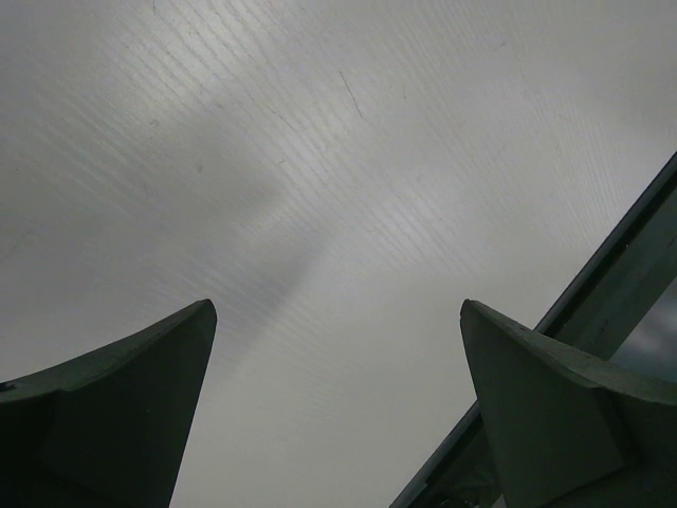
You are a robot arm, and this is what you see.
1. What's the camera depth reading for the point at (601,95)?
about 28.2 cm
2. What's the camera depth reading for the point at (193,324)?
about 12.6 cm
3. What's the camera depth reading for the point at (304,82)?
about 18.2 cm
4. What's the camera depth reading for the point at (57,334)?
about 17.0 cm
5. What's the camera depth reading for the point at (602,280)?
about 38.6 cm
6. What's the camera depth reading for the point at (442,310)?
about 28.8 cm
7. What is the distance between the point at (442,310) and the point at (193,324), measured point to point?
about 20.1 cm
